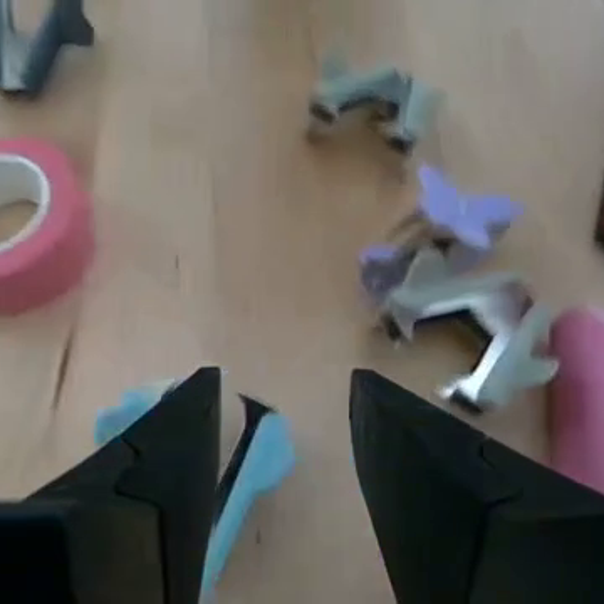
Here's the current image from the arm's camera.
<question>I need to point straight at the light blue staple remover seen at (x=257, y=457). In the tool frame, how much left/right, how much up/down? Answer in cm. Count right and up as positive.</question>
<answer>-0.6, -3.6</answer>
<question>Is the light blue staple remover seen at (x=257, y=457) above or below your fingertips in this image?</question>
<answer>below</answer>
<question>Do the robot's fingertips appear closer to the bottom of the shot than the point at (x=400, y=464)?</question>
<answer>no</answer>
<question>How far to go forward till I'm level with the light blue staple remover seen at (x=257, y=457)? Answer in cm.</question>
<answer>2.8</answer>
